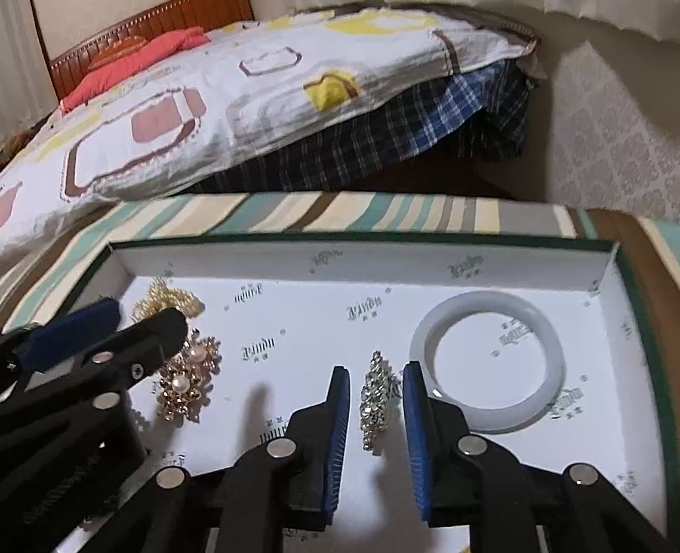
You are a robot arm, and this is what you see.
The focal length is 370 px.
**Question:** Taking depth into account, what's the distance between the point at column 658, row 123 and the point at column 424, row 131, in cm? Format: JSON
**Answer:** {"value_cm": 45.2}

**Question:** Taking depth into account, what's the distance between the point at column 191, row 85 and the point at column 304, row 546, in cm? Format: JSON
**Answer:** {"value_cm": 69.1}

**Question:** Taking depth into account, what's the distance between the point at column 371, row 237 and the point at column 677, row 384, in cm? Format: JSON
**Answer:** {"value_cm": 17.4}

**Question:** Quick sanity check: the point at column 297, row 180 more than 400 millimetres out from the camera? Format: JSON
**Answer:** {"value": true}

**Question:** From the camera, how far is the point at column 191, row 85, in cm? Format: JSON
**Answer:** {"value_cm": 56.6}

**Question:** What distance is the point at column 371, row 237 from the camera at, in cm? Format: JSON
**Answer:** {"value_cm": 18.0}

